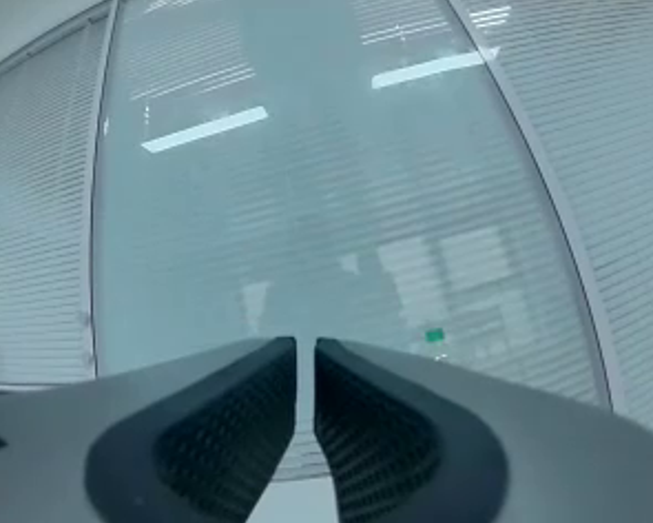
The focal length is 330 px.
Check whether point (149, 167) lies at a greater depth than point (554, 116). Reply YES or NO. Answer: YES
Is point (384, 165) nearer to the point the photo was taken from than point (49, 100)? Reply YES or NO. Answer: YES
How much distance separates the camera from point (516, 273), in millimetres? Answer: Close to 625 mm.
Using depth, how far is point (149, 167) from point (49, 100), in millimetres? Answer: Approximately 638 mm.
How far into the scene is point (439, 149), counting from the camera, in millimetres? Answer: Around 671 mm.
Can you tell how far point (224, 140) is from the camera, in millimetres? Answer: The camera is 747 mm from point (224, 140).
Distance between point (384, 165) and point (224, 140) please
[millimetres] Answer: Looks like 388 mm.
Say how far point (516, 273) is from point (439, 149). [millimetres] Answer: 301 mm or so.
